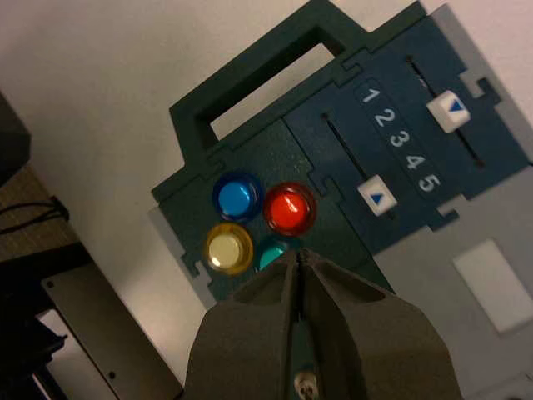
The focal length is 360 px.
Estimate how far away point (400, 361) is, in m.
0.069
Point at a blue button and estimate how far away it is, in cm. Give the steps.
Location: (234, 195)
Edge pixels: (234, 182), (234, 216)
Apparent size = 216 - 182 = 34 px
Real size: about 2.1 cm
Depth = focal length * real size / apparent size = 360 * 2.1 / 34 = 22.2 cm
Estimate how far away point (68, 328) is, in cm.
44.8
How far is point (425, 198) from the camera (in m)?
0.199
